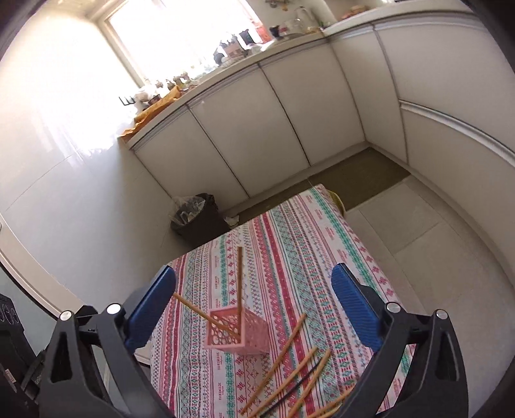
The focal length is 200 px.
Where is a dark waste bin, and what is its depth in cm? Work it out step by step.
Pixel: (208, 225)
Endpoints: (175, 232), (217, 210)
Size in pixels = sqrt((217 - 175)^2 + (232 - 210)^2) = 47 px
Actual size: about 24.3 cm
Depth = focal length * actual size / size in pixels = 200 * 24.3 / 47 = 103.4 cm
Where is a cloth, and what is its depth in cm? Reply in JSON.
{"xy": [294, 246], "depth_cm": 46.2}
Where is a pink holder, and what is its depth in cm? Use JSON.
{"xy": [254, 327], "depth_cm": 29.2}
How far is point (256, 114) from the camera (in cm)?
89.3
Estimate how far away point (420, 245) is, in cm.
53.0
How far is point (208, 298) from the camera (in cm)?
46.4
